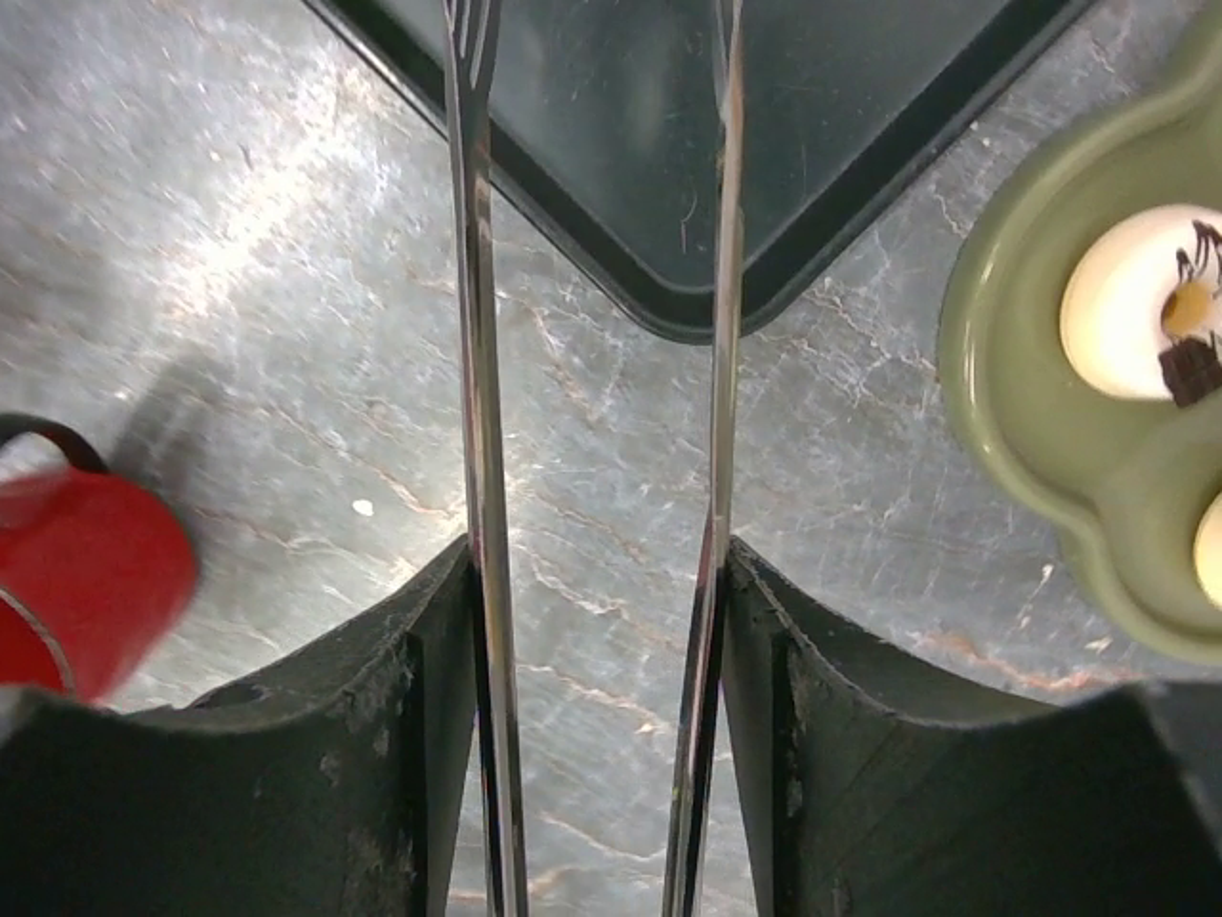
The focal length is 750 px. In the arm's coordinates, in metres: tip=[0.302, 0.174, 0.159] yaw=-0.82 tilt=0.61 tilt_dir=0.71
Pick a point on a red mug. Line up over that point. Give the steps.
Red mug: at (100, 572)
Going straight down, the gripper lands at: (586, 405)
Offset right in the picture ≈ -0.163 m
Offset up in the picture ≈ -0.043 m
Picture right, in the arm's axes = (cos(yaw), sin(yaw)) = (cos(-0.82), sin(-0.82)) = (0.682, -0.731)
Picture up, in the arm's axes = (-sin(yaw), cos(yaw)) = (0.731, 0.682)
Move = offset right × picture right + offset up × picture up = -0.163 × (0.682, -0.731) + (-0.043) × (0.731, 0.682) = (-0.143, 0.090) m
New position = tip + move = (0.302, 0.174) + (-0.143, 0.090) = (0.159, 0.264) m
Distance to move = √((-0.143)² + 0.090²) = 0.169 m
Lined up to begin with (within 0.02 m)? 0.169 ≥ 0.02, so no
